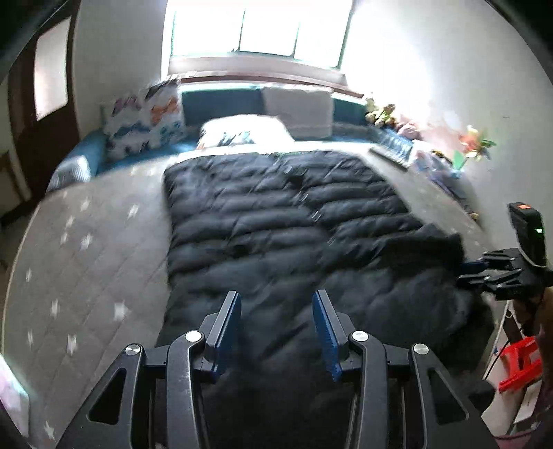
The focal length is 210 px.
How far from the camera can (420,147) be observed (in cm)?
126.5

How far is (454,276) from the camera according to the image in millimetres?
215

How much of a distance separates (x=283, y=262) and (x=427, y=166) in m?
1.72

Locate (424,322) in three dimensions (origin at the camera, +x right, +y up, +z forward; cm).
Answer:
(15.0, -8.2, 16.7)

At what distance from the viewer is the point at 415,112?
1432mm

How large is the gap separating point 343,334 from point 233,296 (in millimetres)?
61

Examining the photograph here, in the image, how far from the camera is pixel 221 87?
1172 mm

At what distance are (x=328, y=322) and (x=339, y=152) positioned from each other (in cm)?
47.9

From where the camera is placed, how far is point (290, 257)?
229 mm

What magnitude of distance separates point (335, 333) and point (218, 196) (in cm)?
25.8

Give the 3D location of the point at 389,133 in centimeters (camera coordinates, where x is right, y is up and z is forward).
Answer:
(98.5, 93.9, 150.8)

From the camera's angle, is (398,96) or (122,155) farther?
(398,96)

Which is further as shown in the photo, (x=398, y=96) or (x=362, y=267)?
(x=398, y=96)

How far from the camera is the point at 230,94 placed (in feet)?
3.97

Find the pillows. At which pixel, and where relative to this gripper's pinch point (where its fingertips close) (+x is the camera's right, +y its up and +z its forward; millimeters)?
(249, 133), offset (-149, 623, 926)

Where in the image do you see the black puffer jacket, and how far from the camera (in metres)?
(276,214), 0.280 metres

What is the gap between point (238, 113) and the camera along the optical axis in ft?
4.27

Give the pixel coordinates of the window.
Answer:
(259,31)

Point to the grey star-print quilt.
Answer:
(90, 262)

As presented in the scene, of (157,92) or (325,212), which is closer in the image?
(325,212)

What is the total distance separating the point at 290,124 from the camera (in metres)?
1.39
